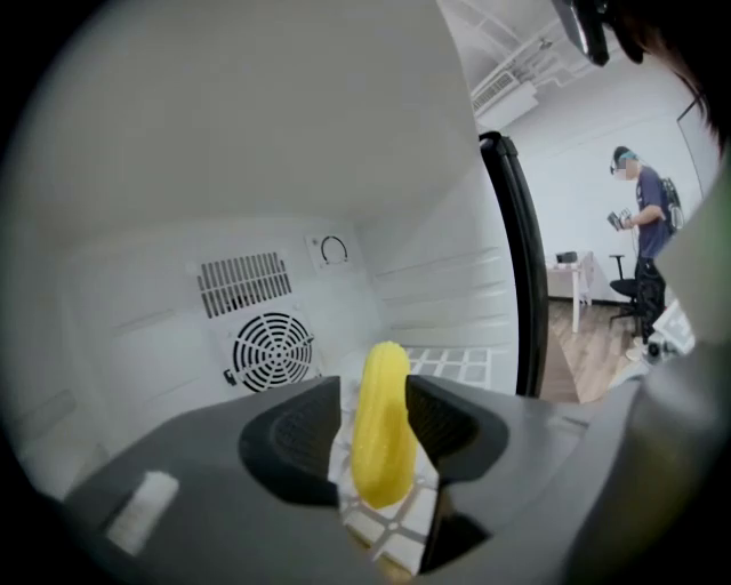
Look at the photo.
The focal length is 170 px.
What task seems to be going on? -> A gripper seems to be moving a yellow object into or out of a fridge-like compartment.
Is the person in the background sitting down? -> No, they are standing.
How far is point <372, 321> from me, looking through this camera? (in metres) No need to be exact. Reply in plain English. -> It's 0.30 m away.
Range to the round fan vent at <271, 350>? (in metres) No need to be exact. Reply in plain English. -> The round fan vent at <271, 350> sits about 0.17 m away.
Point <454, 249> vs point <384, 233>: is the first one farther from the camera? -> No.
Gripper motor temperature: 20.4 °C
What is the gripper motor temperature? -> The gripper motor temperature is 20.4 °C.
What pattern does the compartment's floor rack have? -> It has a grid pattern of squares.
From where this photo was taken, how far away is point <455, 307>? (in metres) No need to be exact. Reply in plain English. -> 0.22 m or so.
